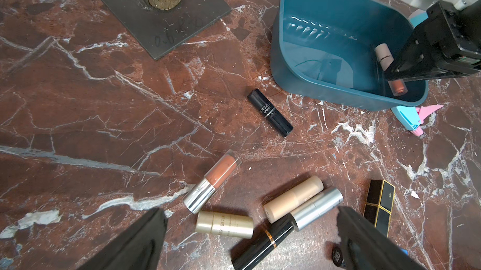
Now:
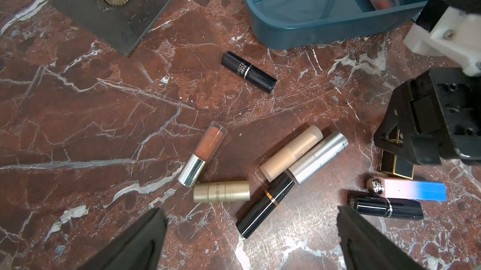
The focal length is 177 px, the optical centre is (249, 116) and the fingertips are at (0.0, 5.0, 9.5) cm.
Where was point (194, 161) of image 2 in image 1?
[205, 186]
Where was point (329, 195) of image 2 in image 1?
[318, 245]
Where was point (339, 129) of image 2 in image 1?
[333, 184]
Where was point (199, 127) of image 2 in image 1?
[212, 151]
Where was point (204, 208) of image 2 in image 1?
[200, 238]
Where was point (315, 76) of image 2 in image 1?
[321, 132]
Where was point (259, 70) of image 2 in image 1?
[280, 114]
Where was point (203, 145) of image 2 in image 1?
[217, 172]
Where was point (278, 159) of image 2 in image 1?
[283, 201]
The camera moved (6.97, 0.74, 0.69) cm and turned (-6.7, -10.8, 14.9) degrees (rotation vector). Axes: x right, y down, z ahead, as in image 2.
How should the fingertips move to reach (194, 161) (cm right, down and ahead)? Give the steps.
Match in image 1: (205, 186)
Lens distortion: small
With the camera's turn undone = (205, 186) rotated by (6.7, 10.8, -14.9) degrees = (256, 166)
Parallax in x = 256 - 194 = 62 px
Pixels from centre = 256 - 249 = 7 px
Depth = (focal length · move right - pixels from centre · move ahead) / parallax = (177 · 6.97 - 7 · 0.69) / 62 = (1233.69 - 4.83) / 62 = 1228.86 / 62 = 19.8 cm
Right of the camera ≈ -6.2 cm
Down from the camera ≈ 4.7 cm
Offset = (right, down, depth) - fingertips = (-6.2, 4.7, 19.8) - (0.0, 5.0, 9.5) = (-6.2, -0.3, 10.3) cm
Would the fingertips close on that exact spot? no
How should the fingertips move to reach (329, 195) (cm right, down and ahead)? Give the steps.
Match in image 1: (318, 245)
Lens distortion: small
With the camera's turn undone = (318, 245) rotated by (6.7, 10.8, -14.9) degrees = (384, 201)
Parallax in x = 384 - 329 = 55 px
Pixels from centre = 384 - 249 = 135 px
Depth = (focal length · move right - pixels from centre · move ahead) / parallax = (177 · 6.97 - 135 · 0.69) / 55 = (1233.69 - 93.15) / 55 = 1140.54 / 55 = 20.7 cm
Right of the camera ≈ 9.4 cm
Down from the camera ≈ 8.6 cm
Offset = (right, down, depth) - fingertips = (9.4, 8.6, 20.7) - (0.0, 5.0, 9.5) = (9.4, 3.6, 11.2) cm
Would the fingertips close on that exact spot? no
